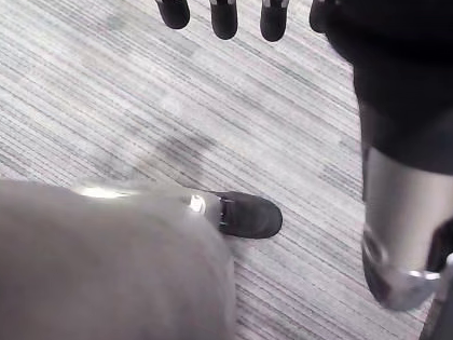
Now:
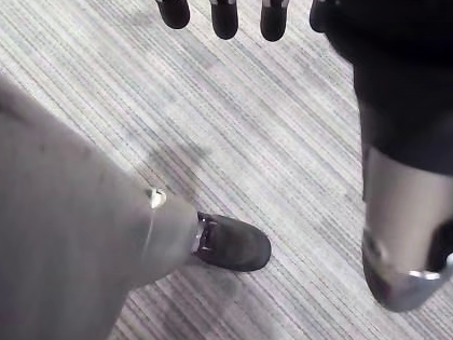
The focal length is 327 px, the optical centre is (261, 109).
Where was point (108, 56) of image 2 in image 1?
[93, 66]
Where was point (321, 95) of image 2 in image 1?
[301, 57]
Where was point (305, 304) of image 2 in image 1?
[325, 241]
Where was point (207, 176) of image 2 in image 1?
[214, 154]
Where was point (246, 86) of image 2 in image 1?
[230, 65]
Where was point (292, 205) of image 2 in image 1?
[296, 162]
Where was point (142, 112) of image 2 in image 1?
[140, 111]
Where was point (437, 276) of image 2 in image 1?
on the gripper
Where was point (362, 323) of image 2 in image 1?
hidden
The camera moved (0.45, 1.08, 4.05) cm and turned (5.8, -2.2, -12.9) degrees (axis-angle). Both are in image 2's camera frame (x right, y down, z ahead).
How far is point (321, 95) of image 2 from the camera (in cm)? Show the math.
Match in image 1: (301, 57)
Lens distortion: small
With the camera's turn undone = (301, 57) rotated by (-5.8, 2.2, 12.9) degrees = (320, 102)
Parallax in y = 102 - 95 = 7 px, too small to triangulate
Estimated depth ≈ 57.9 cm
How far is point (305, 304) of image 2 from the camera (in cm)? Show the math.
Match in image 1: (325, 241)
Lens distortion: small
With the camera's turn undone = (325, 241) rotated by (-5.8, 2.2, 12.9) degrees = (305, 295)
Parallax in y = 295 - 304 = -9 px, too small to triangulate
Estimated depth ≈ 46.5 cm
